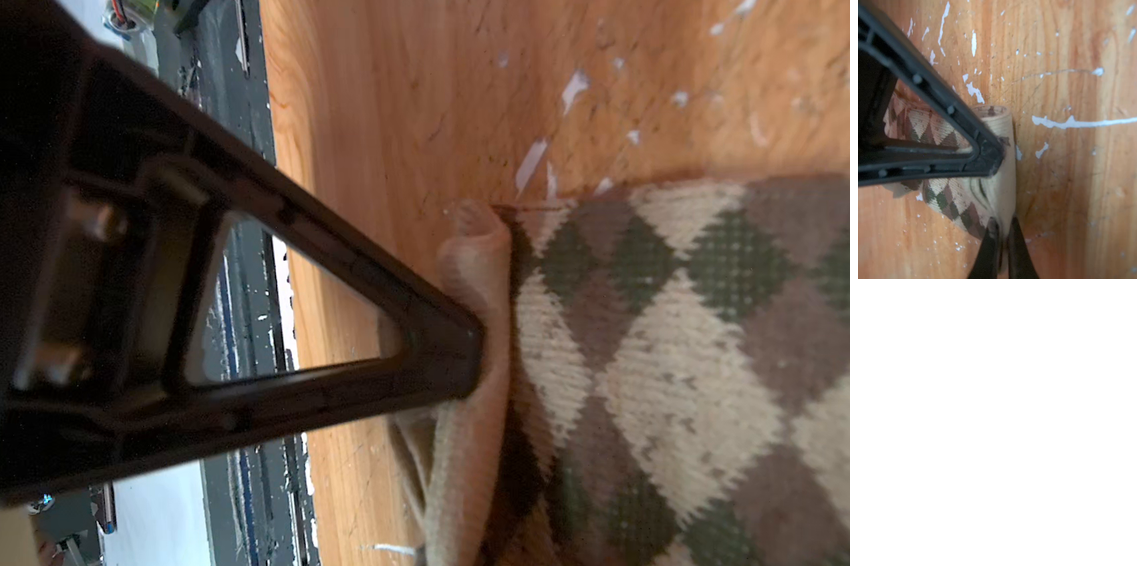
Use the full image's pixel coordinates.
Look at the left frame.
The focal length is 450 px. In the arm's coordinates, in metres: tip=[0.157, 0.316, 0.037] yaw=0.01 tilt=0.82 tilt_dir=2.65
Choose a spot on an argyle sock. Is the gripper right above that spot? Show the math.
Argyle sock: at (728, 373)
Going straight down, the gripper lands at: (485, 536)
Error right in the image ~ 0.046 m
Error up in the image ~ 0.044 m
Image right, in the arm's axes = (cos(yaw), sin(yaw)) = (cos(0.01), sin(0.01)) = (1.000, 0.010)
Image up, in the arm's axes = (-sin(yaw), cos(yaw)) = (-0.010, 1.000)
Move = error right * image right + error up * image up = 0.046 * (1.000, 0.010) + 0.044 * (-0.010, 1.000) = (0.046, 0.044) m
Goal = tip + move = (0.157, 0.316) + (0.046, 0.044) = (0.203, 0.360) m
Length of the move = sqrt(0.046**2 + 0.044**2) = 0.064 m
Lined up (within 0.02 m)? 0.064 >= 0.02, so no
